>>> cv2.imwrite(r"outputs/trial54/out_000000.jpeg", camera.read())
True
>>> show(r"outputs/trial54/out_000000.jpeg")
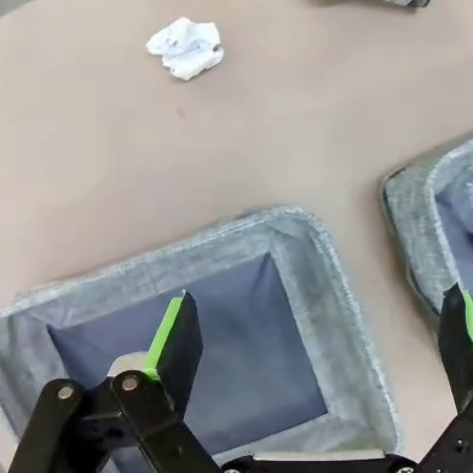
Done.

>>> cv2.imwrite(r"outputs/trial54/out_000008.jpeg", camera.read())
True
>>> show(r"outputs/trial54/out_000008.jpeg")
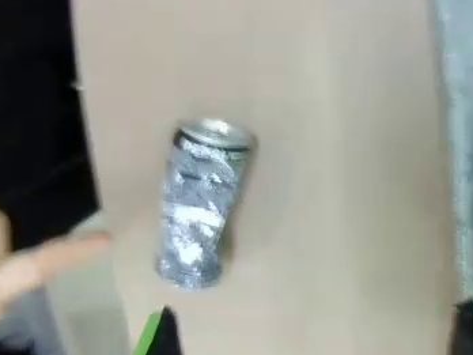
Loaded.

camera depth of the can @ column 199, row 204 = 316 mm.
